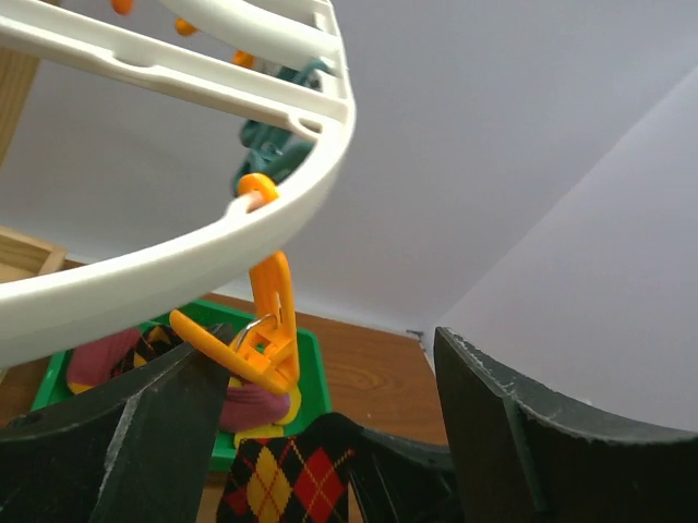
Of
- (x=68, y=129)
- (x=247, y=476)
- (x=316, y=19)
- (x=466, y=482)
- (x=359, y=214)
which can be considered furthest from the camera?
(x=359, y=214)

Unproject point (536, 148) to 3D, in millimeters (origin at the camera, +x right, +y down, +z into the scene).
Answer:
(348, -225, 818)

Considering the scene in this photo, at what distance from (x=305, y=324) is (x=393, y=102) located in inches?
17.73

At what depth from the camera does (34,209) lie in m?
0.602

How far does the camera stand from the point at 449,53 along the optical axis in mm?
636

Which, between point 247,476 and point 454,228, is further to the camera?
point 454,228

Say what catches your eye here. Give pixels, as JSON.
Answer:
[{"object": "orange clip", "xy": [267, 328]}]

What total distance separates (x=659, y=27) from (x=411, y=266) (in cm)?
61.1

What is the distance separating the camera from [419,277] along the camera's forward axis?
3.203ft

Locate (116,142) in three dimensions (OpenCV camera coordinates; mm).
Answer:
(-329, -168, 577)

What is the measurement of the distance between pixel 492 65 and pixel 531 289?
0.496m

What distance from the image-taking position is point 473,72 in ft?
2.197

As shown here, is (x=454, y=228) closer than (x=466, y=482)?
No

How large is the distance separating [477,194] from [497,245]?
18.4cm

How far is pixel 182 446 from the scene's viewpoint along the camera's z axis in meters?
0.103

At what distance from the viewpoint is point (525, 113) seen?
2.476 feet

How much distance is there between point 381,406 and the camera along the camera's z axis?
0.814 meters

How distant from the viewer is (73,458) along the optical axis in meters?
0.063
